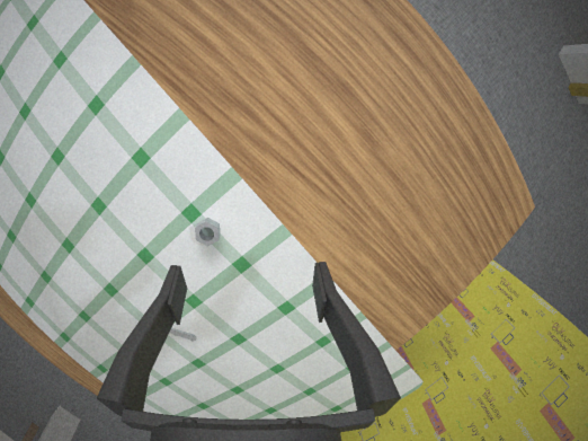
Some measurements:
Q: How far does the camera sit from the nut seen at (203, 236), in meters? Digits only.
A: 0.197
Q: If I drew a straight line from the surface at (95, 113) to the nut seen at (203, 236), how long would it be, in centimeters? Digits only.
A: 11.8
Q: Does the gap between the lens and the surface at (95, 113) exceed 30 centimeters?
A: No.
